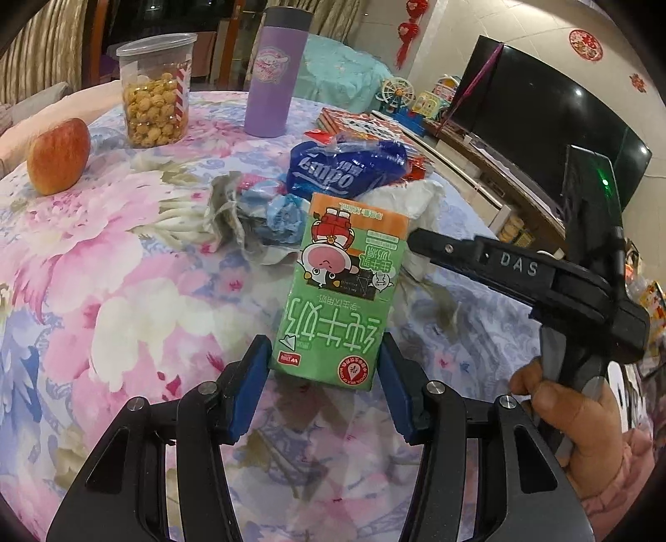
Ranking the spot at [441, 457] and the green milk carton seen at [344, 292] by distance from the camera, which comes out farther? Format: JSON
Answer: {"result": "green milk carton seen at [344, 292]"}
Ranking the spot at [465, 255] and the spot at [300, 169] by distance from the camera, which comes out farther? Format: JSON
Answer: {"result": "spot at [300, 169]"}
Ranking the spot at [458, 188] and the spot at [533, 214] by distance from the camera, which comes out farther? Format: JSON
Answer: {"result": "spot at [458, 188]"}
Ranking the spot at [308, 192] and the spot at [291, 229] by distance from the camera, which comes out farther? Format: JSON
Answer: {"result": "spot at [308, 192]"}
